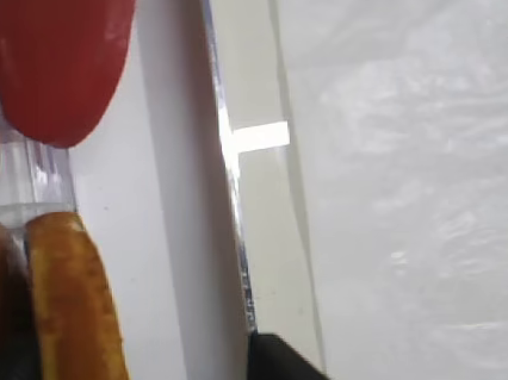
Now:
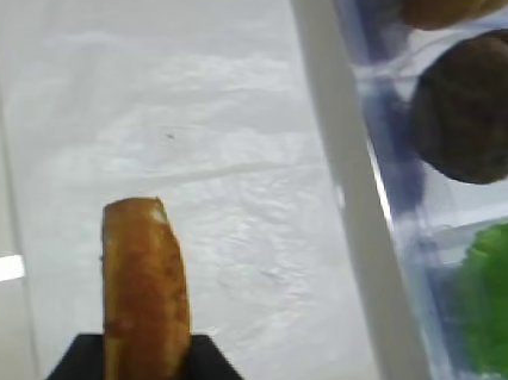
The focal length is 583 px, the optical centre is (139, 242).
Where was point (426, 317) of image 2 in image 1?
out of view
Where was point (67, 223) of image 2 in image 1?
[358, 169]
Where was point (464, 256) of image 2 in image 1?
out of view
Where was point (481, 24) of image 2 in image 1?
out of view
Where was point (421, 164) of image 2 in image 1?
out of view
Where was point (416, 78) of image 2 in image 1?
out of view
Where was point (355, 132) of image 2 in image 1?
out of view
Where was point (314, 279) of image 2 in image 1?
out of view
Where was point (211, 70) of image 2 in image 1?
out of view
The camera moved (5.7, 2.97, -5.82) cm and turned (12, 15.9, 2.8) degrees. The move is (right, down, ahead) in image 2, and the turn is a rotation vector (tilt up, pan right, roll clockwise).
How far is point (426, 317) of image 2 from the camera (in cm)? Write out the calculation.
Match in image 1: out of view, so can't triangulate
Estimated depth ≈ 38.3 cm
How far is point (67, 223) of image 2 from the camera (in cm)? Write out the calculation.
Match in image 1: (358, 169)
Lens distortion: small
Without the rotation = (358, 169) rotated by (-12, -15.9, -2.8) degrees = (185, 287)
Disparity in x = 185 - 67 = 118 px
Pixels from centre = 185 - 139 = 46 px
Depth = (focal length · move right - pixels from centre · move ahead) / disparity = (583 · 5.7 - 46 · (-5.82)) / 118 = (3323.1 - (-267.72)) / 118 = 3590.82 / 118 = 30.4 cm
